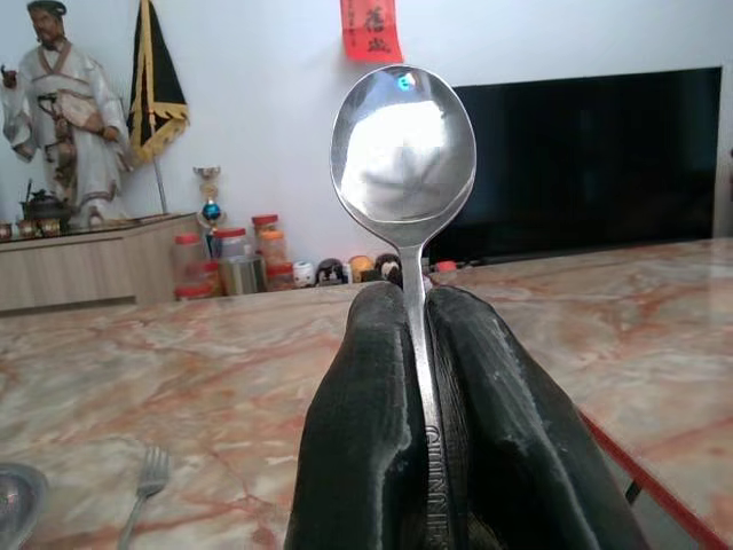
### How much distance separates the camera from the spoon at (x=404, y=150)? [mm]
125 millimeters

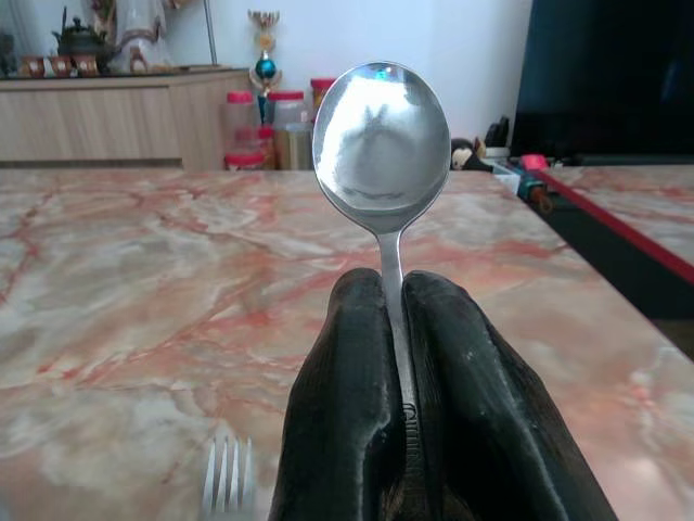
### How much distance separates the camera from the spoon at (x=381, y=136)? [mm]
127 millimeters

